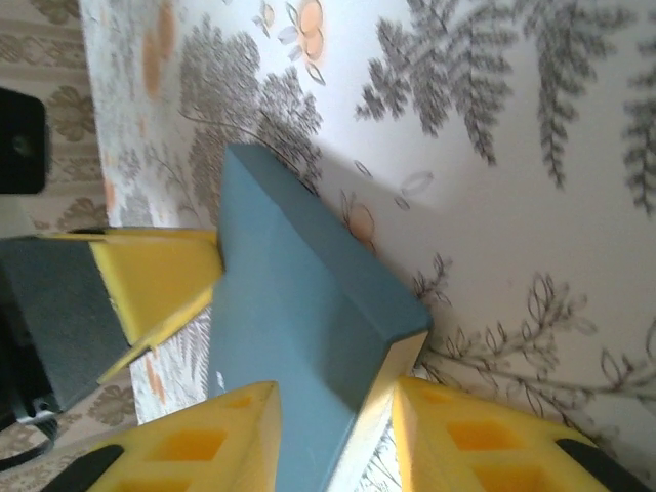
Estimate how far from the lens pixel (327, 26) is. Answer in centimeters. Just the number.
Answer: 10.6
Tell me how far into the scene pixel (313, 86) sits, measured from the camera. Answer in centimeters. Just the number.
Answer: 11.5
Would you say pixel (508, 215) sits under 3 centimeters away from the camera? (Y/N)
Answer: N
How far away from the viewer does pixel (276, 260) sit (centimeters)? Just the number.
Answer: 11.2
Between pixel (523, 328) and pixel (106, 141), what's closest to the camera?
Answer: pixel (523, 328)
